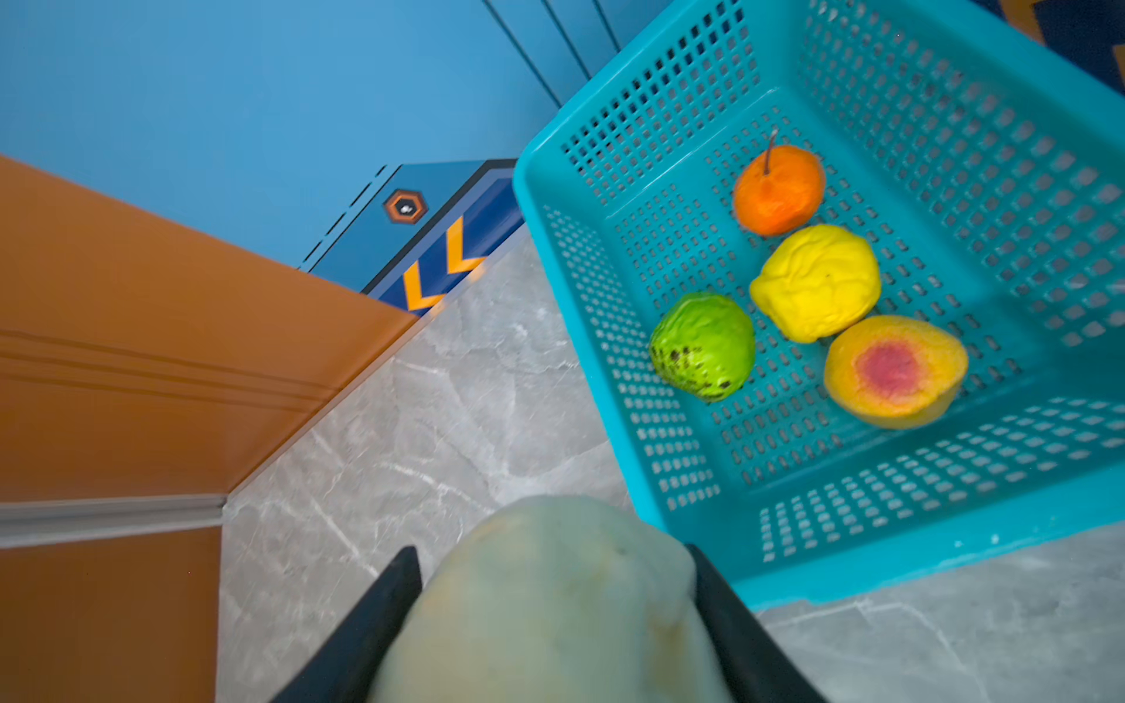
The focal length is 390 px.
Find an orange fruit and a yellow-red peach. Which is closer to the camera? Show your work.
Orange fruit: pixel (780, 188), depth ~ 28.6 cm
Yellow-red peach: pixel (895, 368), depth ~ 21.7 cm
Comparison: 21.7 < 28.6
Closer to the camera: yellow-red peach
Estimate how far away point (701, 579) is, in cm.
8.2
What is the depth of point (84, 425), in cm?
51.7
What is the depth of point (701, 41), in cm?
32.0
